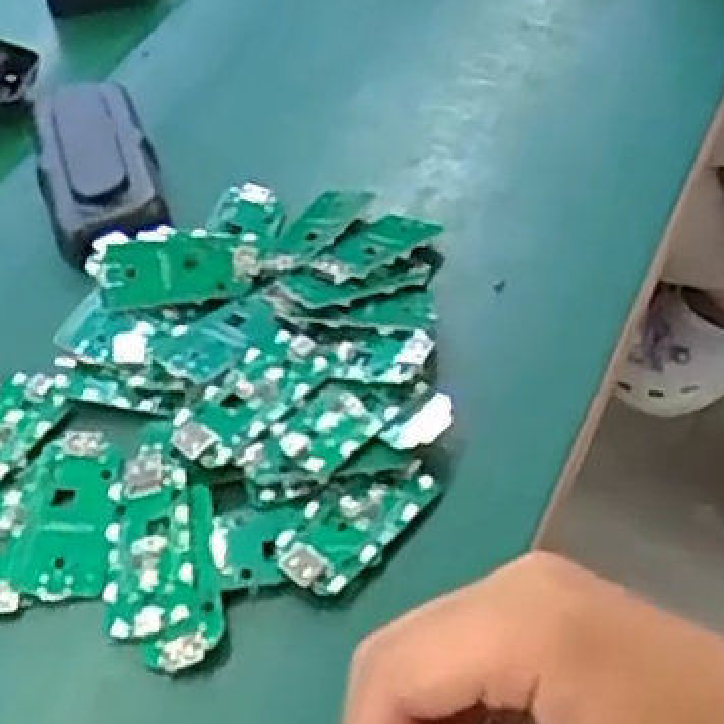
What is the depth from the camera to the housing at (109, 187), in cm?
53.1
